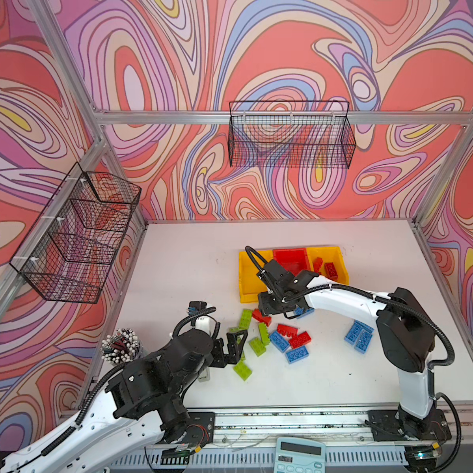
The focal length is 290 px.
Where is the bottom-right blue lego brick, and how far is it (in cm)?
(362, 343), 88.3 cm
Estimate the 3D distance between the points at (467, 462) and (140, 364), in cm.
79.0
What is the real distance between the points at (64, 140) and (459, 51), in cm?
114.7
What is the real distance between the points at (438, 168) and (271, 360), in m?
0.936
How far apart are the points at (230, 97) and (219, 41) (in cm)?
15.0
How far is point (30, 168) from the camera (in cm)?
68.1
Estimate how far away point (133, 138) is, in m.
0.993
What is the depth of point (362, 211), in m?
1.273
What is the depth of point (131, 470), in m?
0.693
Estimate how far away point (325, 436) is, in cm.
73.7
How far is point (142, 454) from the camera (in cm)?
70.0
